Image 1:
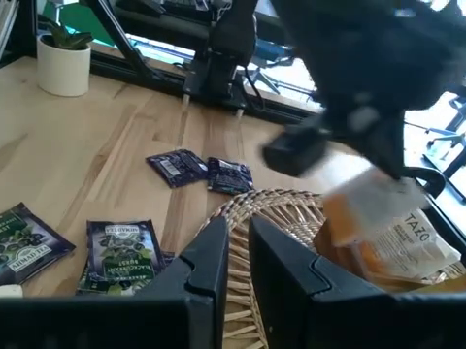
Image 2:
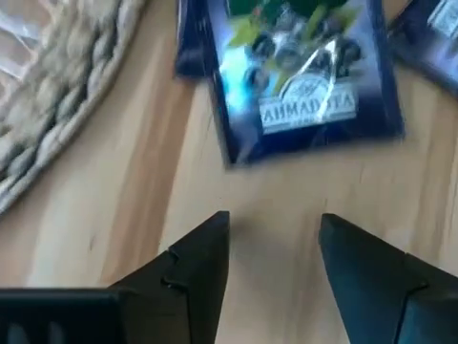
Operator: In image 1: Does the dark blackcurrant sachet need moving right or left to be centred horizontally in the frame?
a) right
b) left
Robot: a) right
